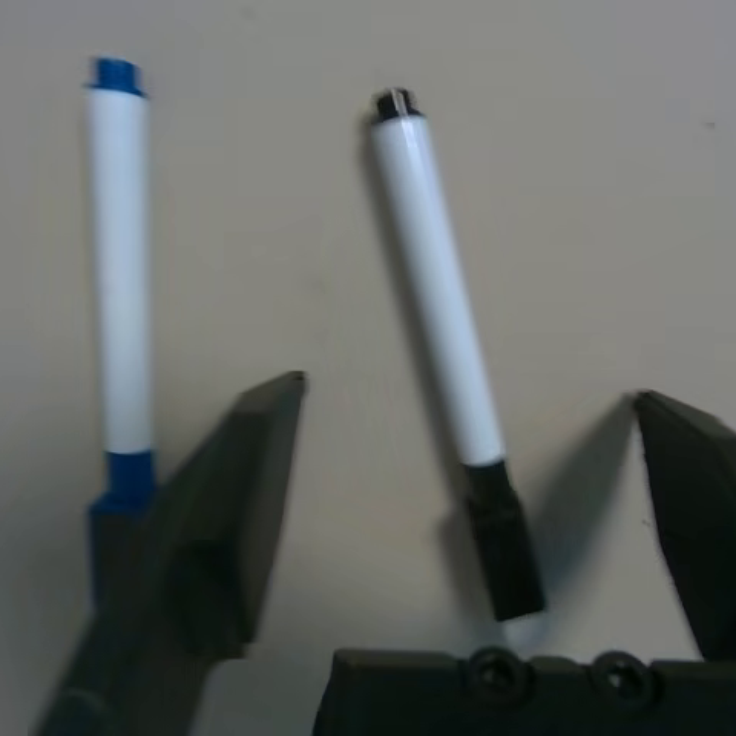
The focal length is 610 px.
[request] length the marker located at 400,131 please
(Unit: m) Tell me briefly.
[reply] About 0.115 m.
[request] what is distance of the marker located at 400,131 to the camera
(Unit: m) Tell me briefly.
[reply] It's roughly 0.117 m from the lens.
